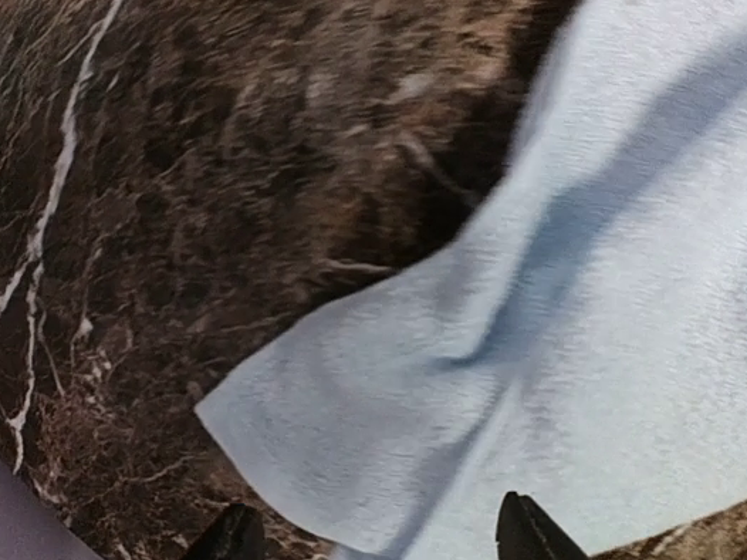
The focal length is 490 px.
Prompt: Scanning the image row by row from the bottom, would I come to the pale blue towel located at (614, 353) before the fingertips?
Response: no

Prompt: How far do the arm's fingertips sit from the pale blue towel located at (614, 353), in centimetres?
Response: about 8.3 centimeters

